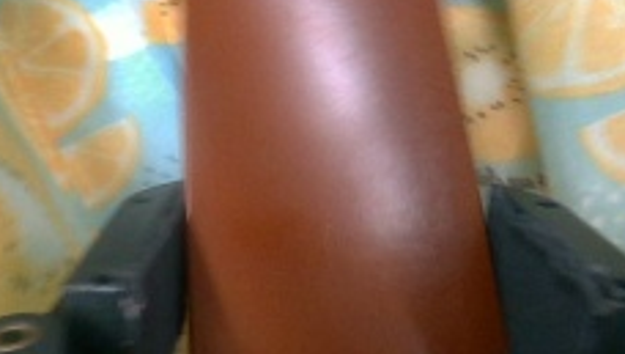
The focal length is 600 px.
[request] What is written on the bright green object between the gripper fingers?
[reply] The object between the gripper fingers is reddish-brown, not green, and no writing can be seen on it.
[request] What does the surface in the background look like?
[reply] A colourful fruit-patterned covering
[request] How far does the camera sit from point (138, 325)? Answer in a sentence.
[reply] That's 6.9cm.
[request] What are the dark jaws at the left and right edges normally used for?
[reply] Gripping and holding objects
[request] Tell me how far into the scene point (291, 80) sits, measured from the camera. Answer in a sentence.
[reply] That's 9.7cm.
